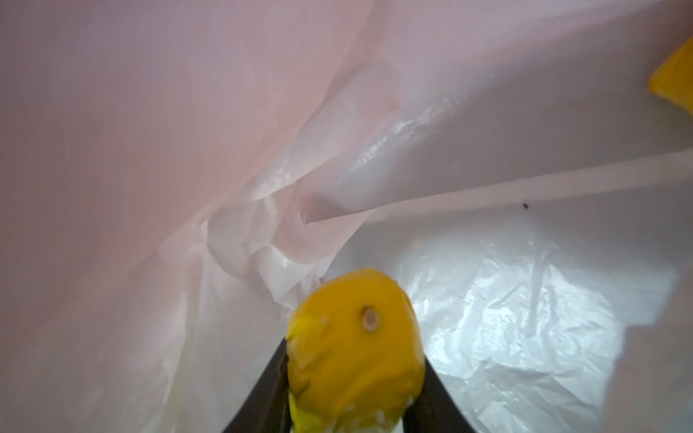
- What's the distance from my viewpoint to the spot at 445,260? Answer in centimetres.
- roughly 17.7 centimetres
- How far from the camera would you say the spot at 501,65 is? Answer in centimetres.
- roughly 15.1 centimetres
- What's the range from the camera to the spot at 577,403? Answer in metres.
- roughly 0.137 metres
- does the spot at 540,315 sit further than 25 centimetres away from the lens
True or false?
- false
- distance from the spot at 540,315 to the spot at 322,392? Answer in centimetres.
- roughly 14.9 centimetres
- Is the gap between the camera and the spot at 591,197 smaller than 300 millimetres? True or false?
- true
